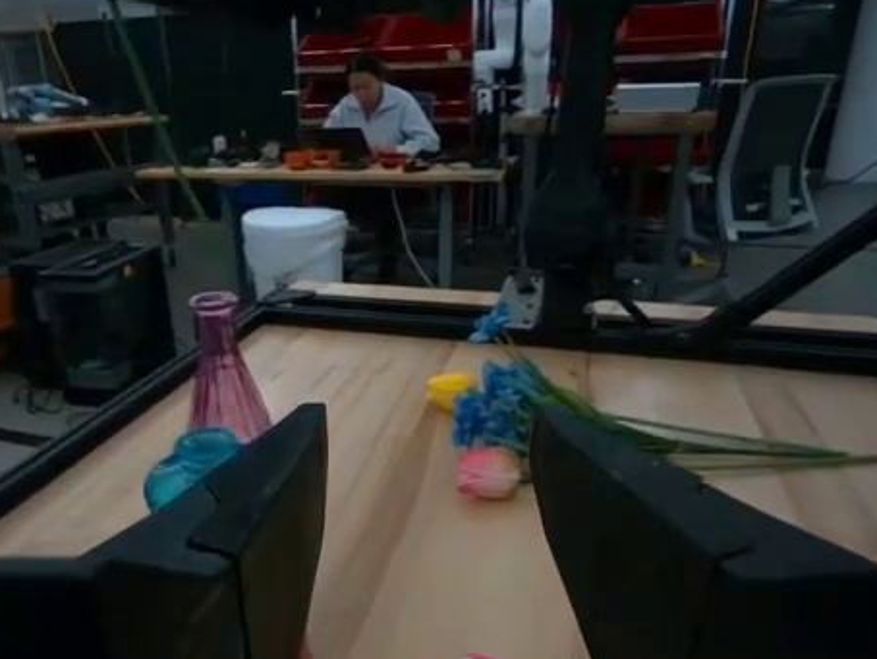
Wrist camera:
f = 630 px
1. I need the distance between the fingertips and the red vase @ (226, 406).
34.3 cm
